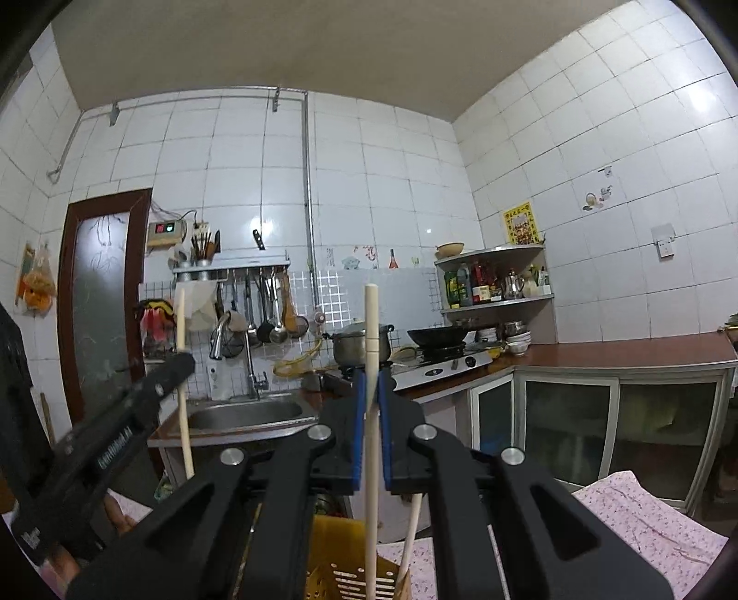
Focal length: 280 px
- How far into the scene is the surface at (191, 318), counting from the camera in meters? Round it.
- About 1.1 m
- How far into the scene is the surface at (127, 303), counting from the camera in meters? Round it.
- About 1.0 m
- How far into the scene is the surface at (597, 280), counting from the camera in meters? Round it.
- About 1.2 m
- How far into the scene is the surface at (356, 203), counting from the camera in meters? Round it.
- About 1.6 m
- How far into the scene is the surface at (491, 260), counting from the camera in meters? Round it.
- About 1.7 m
